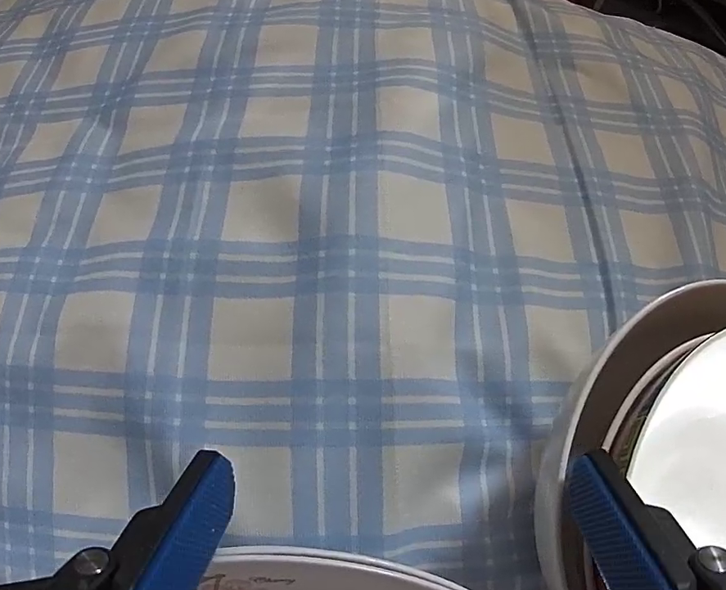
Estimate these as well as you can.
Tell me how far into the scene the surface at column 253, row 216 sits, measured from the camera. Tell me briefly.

The camera sees the surface at column 253, row 216 at a depth of 0.185 m.

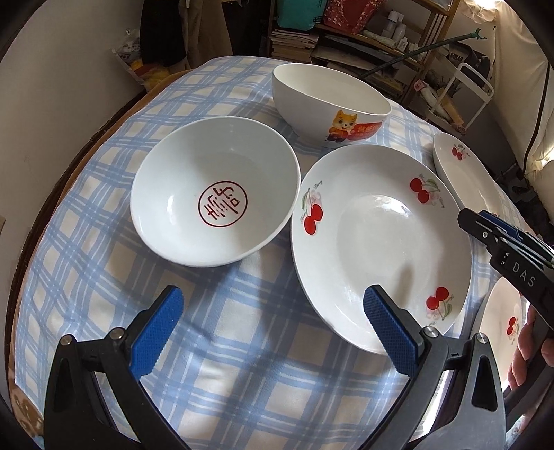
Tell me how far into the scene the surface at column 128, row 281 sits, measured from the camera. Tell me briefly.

The camera sees the surface at column 128, row 281 at a depth of 0.140 m.

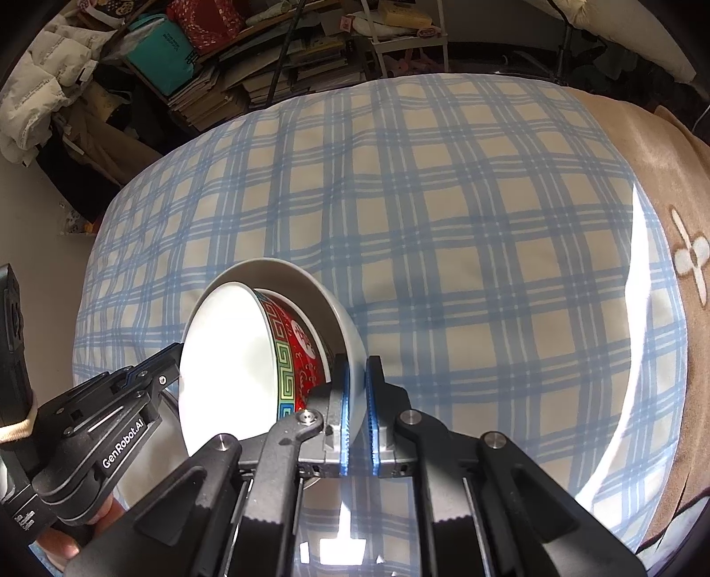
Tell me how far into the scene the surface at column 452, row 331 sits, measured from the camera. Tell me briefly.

The camera sees the surface at column 452, row 331 at a depth of 0.157 m.

